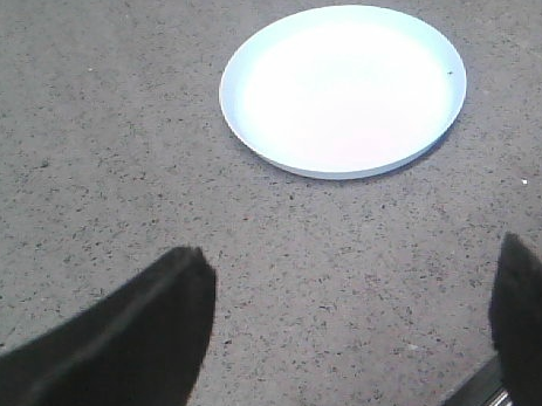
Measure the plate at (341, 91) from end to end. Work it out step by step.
Actual span ≈ 18.2 cm
Endpoints: (219, 91), (465, 91)
Span in the image = 465 - 219 = 246 px
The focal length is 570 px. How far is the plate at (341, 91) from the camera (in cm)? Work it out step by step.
Depth = focal length · actual span / span in the image = 570 · 18.2 / 246 = 42.2 cm
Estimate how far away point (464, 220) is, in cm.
36.5
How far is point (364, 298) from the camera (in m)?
0.334
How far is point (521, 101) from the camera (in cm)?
43.2
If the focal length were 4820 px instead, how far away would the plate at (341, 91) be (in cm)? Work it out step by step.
Depth = focal length · actual span / span in the image = 4820 · 18.2 / 246 = 356.6 cm
